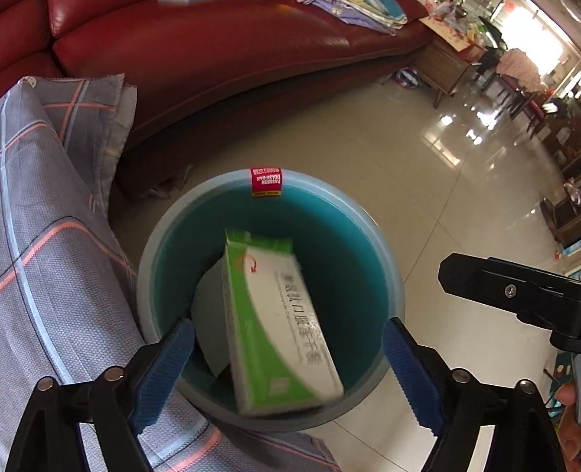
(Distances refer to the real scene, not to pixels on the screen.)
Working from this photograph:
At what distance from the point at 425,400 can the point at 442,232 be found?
100.8 centimetres

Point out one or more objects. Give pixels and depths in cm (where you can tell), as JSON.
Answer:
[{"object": "teal bin", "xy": [385, 247], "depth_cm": 25.4}, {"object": "counter", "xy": [25, 273]}]

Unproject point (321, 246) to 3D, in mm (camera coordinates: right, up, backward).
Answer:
(38, -13, -322)

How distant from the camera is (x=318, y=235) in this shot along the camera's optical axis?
31.2 centimetres

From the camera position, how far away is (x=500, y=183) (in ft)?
4.302

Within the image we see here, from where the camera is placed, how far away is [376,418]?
565 mm

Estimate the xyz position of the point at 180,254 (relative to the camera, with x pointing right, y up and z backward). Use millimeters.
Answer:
(-108, -18, -247)

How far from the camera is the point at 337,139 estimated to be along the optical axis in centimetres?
97.0

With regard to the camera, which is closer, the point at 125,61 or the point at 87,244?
the point at 87,244

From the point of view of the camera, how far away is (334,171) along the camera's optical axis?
885 millimetres

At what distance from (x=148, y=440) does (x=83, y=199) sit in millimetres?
211

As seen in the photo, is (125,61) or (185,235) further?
(125,61)

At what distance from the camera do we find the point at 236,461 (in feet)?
0.335

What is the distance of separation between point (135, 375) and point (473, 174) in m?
1.622

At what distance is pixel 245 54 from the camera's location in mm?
446

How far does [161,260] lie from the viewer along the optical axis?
203mm

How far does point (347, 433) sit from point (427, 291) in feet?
1.637

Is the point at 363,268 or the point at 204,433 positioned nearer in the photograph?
the point at 204,433
